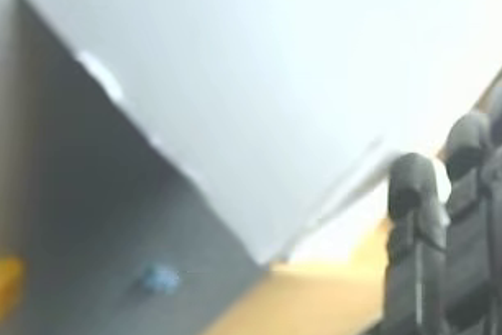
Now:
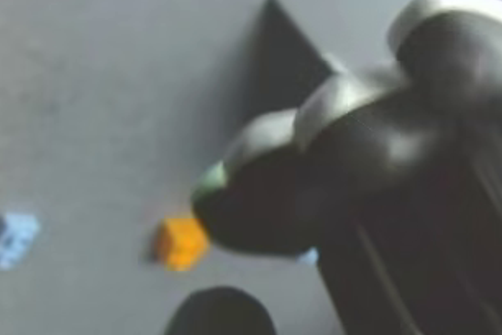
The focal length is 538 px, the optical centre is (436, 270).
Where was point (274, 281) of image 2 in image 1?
[132, 318]
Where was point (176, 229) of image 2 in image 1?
out of view
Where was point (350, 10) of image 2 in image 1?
[106, 0]
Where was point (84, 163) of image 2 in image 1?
out of view
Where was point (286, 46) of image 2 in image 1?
[60, 51]
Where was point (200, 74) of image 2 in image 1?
out of view
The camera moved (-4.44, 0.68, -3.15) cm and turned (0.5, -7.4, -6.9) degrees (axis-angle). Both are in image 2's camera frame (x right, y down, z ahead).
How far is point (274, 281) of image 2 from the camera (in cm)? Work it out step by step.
Same point in image 1: (132, 318)
Lens distortion: small
Without the rotation = (132, 318) rotated by (-0.5, 7.4, 6.9) degrees = (214, 289)
Disparity in x = 214 - 274 = -60 px
Pixels from centre = 214 - 436 = -222 px
Depth = (focal length * move right - pixels from centre * move ahead) / disparity = (538 * (-4.44) - (-222) * (-3.15)) / (-60) = (-2388.72 - 699.3) / (-60) = -3088.02 / (-60) = 51.5 cm
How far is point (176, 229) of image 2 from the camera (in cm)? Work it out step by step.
Same point in image 1: out of view, so can't triangulate
Estimated depth ≈ 35.9 cm
